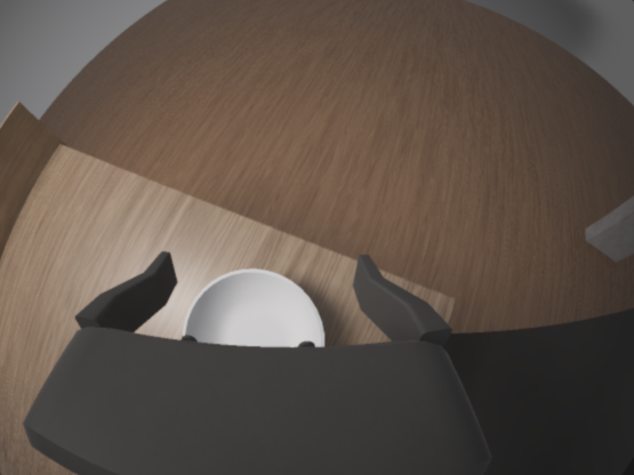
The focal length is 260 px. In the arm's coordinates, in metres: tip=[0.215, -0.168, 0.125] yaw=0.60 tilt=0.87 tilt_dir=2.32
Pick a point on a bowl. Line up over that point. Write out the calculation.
Bowl: pixel (254, 312)
Going straight down, the gripper lands at: (293, 298)
Offset right in the image ≈ -0.041 m
Offset up in the image ≈ -0.012 m
Image right, in the arm's axes = (cos(yaw), sin(yaw)) = (cos(0.60), sin(0.60)) = (0.825, 0.565)
Image up, in the arm's axes = (-sin(yaw), cos(yaw)) = (-0.565, 0.825)
Move = offset right × image right + offset up × image up = -0.041 × (0.825, 0.565) + (-0.012) × (-0.565, 0.825) = (-0.027, -0.033) m
Target = tip + move = (0.215, -0.168) + (-0.027, -0.033) = (0.188, -0.201) m
Length of the move = √((-0.027)² + (-0.033)²) = 0.043 m
Lined up already (within 0.02 m)? 0.043 ≥ 0.02, so no
